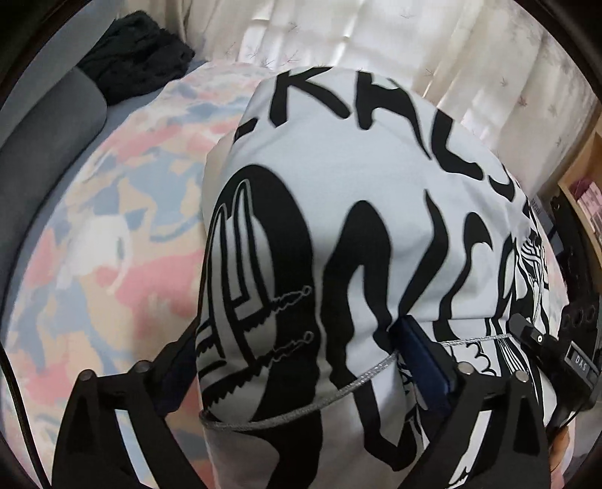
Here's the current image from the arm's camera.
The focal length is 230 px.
[request] What distance is the spot at 122,350 from the camera at? Use cm. Format: JSON
[reply] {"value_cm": 15}
[request] Please tell me the depth of the spot at 155,369 as seen from the camera. Use cm. Format: JSON
[reply] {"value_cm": 6}
[request] Depth to the spot at 216,93, please. Use cm. Format: JSON
[reply] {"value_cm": 40}
[request] Could you figure out which of the spot at 132,287 and the spot at 207,75 is farther away? Format: JSON
[reply] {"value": "spot at 207,75"}
